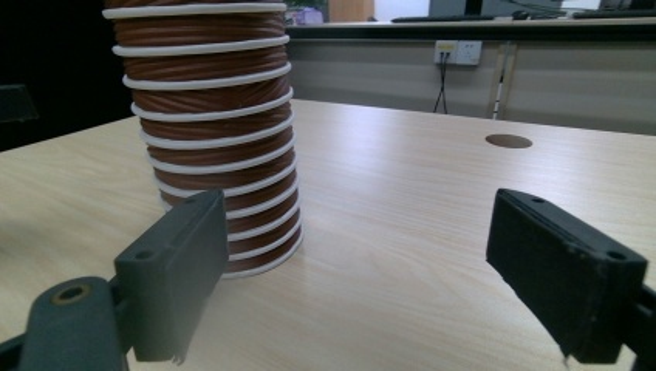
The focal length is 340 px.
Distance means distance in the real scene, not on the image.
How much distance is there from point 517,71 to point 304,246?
4.424ft

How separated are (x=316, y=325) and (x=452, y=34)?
1.347 metres

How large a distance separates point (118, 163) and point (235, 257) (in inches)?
10.37

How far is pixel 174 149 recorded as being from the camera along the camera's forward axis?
16.3 centimetres

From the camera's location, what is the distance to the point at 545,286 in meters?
0.077

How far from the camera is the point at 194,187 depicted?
0.564ft

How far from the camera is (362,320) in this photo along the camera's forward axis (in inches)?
6.64

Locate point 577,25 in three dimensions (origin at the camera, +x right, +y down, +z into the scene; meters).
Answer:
(0.786, -0.501, 1.047)

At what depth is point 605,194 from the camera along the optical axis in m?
0.274

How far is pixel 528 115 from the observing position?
4.256 ft

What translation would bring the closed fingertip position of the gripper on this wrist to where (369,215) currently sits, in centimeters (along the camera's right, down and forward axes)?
(2.3, 1.7, 14.4)

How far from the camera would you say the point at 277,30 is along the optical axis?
0.167m

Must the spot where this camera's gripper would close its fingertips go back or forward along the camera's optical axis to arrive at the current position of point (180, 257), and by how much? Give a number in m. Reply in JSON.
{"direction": "back", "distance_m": 0.042}

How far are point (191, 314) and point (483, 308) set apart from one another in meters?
0.153

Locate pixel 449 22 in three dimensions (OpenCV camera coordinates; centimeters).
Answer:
(46.0, -61.4, 126.2)

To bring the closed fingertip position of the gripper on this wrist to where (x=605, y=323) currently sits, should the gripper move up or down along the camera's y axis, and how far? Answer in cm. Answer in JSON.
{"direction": "down", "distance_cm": 2.1}

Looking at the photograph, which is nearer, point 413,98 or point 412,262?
point 412,262

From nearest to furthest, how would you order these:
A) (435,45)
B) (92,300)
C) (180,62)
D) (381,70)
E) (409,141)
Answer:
(92,300), (180,62), (409,141), (435,45), (381,70)

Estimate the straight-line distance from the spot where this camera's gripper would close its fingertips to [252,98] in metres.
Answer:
0.084

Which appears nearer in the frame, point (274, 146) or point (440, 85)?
point (274, 146)

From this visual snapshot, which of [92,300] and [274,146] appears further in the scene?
[274,146]

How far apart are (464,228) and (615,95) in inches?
51.06

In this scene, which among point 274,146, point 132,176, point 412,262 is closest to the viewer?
point 274,146

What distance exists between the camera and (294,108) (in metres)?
0.558

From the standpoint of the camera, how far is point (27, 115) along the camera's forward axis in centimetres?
22.7

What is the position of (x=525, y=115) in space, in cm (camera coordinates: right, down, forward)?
(77.0, -27.2, 130.1)

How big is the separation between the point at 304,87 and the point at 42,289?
5.346ft
